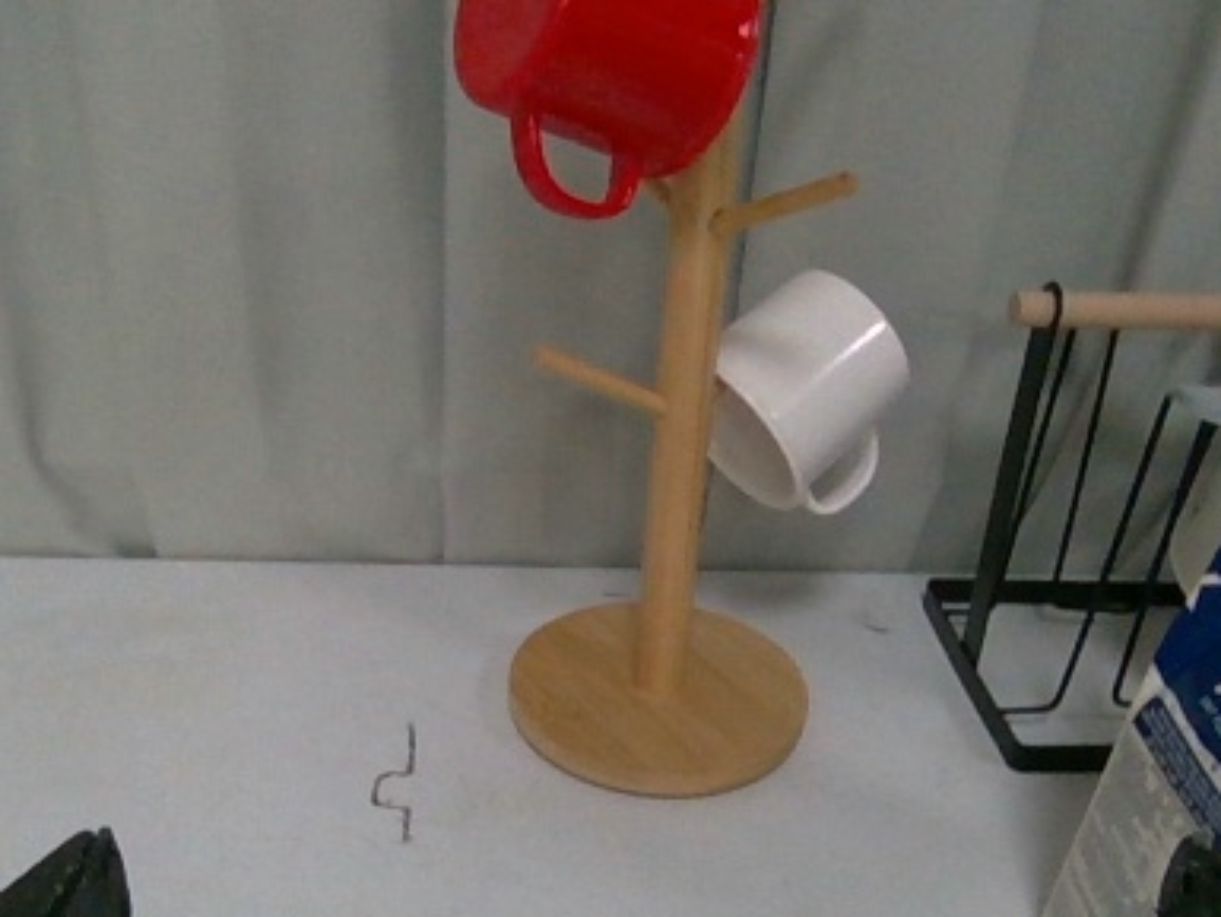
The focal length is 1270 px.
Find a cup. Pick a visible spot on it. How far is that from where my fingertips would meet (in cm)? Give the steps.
Where the fingertips would meet: pixel (614, 843), depth: about 10.2 cm
Cup: pixel (607, 26), depth: about 35.1 cm
Ahead = object depth - fingertip depth = 35.1 - 10.2 = 24.9 cm
Right of the fingertips: about 2.0 cm
Down from the fingertips: about -17.4 cm
Distance = sqrt(ahead^2 + right^2 + down^2) = sqrt(24.9^2 + 2.0^2 + (-17.4)^2) = 30.4 cm
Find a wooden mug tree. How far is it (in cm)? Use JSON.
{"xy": [654, 699], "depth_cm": 52.1}
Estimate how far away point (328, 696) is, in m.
0.546
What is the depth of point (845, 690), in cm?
55.8
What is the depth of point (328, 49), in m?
0.477
